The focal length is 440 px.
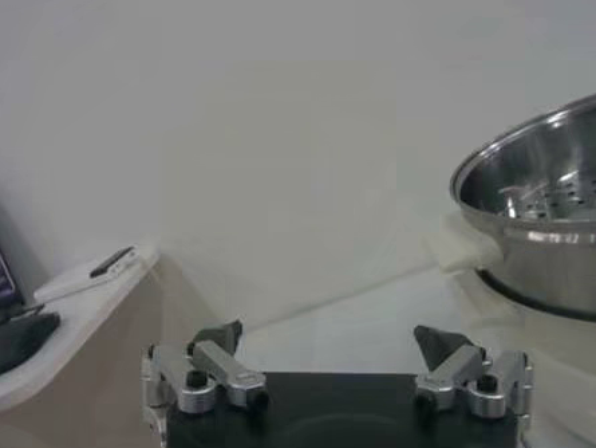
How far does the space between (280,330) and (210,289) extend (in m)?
0.145

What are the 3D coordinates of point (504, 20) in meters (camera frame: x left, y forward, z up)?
(-0.284, 0.591, 0.279)

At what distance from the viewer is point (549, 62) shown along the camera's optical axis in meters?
0.600

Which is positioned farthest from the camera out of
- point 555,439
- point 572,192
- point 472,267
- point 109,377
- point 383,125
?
point 109,377

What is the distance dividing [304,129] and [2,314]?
1.959 ft

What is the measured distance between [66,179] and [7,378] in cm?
36.6

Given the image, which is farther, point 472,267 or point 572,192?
point 572,192

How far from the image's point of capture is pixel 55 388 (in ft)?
2.839

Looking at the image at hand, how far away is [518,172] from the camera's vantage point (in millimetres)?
456

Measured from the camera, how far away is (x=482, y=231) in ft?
1.111

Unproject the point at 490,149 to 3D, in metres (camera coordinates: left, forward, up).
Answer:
(-0.200, 0.449, 0.077)

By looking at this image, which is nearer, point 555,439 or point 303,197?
point 555,439

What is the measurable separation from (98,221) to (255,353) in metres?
0.350

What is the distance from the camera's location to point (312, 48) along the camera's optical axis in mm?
636

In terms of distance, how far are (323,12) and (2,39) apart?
0.496 m

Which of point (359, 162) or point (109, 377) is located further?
point (109, 377)

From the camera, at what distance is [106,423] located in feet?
2.891

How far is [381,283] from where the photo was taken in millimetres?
740

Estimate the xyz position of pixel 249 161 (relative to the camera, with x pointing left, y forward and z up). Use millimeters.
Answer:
(76, 703, 99)

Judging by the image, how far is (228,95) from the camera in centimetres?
67.4

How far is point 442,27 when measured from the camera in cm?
60.5

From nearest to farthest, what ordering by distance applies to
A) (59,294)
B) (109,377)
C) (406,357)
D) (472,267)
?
1. (472,267)
2. (406,357)
3. (59,294)
4. (109,377)

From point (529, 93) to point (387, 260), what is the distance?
329 millimetres
